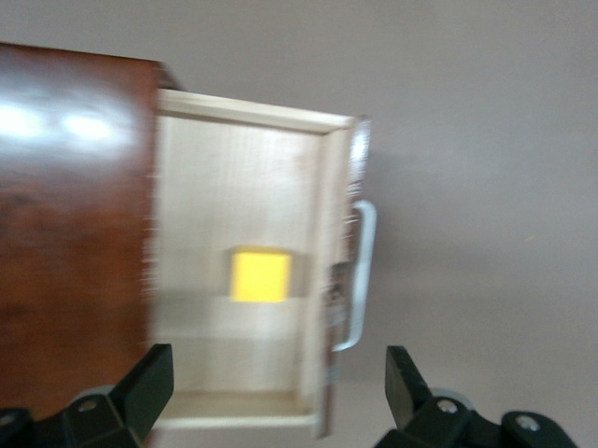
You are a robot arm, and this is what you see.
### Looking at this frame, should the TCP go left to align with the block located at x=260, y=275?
yes

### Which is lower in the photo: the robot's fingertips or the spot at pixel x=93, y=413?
the spot at pixel x=93, y=413

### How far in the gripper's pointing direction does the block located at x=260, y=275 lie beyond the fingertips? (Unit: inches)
7.7 inches

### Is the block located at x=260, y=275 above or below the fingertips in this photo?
above

